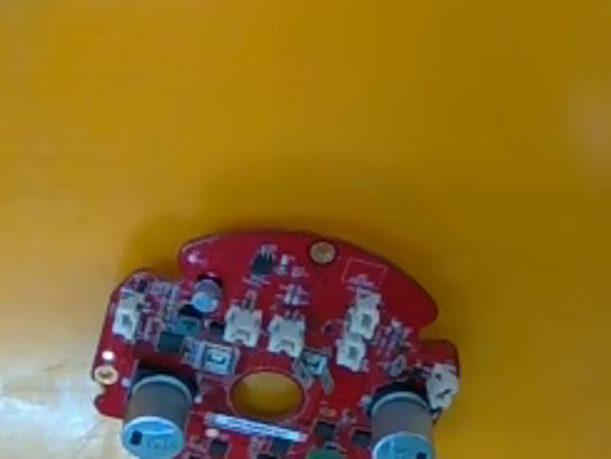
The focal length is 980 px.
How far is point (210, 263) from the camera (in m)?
0.24
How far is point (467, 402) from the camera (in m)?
0.27
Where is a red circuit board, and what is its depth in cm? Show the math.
Pixel: (342, 325)
Edges: (107, 318), (448, 403)
Apparent size = sqrt((448 - 107)**2 + (403 - 318)**2) = 351 px
Real size ~ 9.0 cm
Depth = focal length * real size / apparent size = 980 * 9.0 / 351 = 25.1 cm
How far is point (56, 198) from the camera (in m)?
0.24
